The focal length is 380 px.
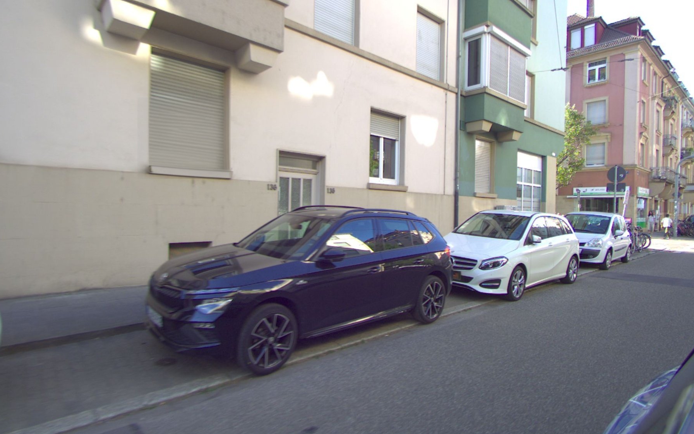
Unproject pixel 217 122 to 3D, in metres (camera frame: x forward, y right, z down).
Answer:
(7.57, -2.60, -1.81)

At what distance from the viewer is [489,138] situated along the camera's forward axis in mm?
14627

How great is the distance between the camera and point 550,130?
18186 millimetres

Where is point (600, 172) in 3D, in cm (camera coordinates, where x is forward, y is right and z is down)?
(3154, 2034, -343)

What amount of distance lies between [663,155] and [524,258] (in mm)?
37519

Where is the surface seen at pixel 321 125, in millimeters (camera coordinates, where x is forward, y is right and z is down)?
(8981, -600, -2079)

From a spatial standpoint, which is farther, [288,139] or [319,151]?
[319,151]

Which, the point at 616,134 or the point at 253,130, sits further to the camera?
the point at 616,134

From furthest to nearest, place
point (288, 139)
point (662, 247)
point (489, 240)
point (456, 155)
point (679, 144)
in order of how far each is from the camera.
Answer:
point (679, 144) > point (662, 247) > point (456, 155) > point (288, 139) > point (489, 240)

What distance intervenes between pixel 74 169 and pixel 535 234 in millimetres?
7937

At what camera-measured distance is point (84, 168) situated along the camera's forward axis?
577 centimetres

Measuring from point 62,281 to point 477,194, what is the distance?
1209 centimetres

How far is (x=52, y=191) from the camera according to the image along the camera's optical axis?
5517 mm

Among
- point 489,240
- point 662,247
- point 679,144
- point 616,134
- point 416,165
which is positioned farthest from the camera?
point 679,144

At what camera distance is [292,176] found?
872 cm

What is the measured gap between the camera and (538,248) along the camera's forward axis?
292 inches

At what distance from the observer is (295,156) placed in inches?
341

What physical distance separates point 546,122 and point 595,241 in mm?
8420

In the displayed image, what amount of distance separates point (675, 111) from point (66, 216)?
4748cm

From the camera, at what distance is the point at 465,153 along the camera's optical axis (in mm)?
13215

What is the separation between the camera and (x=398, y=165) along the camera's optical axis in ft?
36.7

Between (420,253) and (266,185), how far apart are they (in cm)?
406
